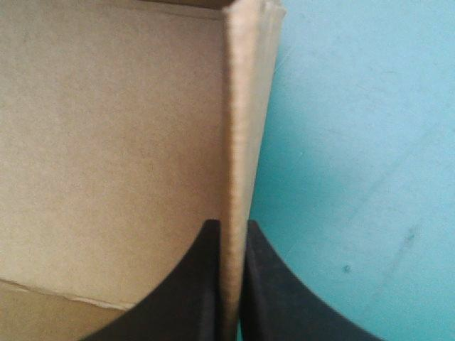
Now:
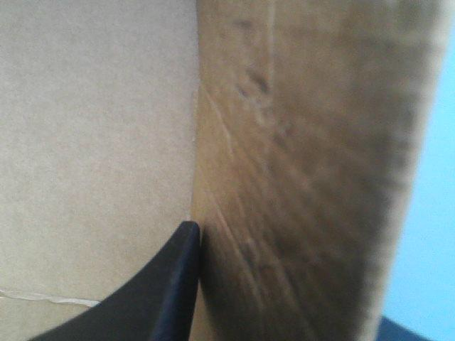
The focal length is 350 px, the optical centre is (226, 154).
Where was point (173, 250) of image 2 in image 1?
on the gripper
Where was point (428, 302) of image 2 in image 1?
out of view
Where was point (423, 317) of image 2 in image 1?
out of view
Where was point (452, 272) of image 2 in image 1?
out of view
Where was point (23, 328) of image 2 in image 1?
out of view
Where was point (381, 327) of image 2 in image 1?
on the gripper
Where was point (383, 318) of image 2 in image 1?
on the gripper
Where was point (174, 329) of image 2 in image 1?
on the gripper
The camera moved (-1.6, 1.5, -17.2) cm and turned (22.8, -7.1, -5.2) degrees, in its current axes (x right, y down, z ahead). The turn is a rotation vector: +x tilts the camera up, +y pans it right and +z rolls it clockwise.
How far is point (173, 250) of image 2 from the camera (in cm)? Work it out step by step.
In image 1: it moves with the camera, so can't triangulate
Depth by eye ≈ 9.5 cm
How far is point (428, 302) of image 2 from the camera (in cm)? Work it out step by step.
In image 1: out of view, so can't triangulate
Depth by eye ≈ 29.8 cm
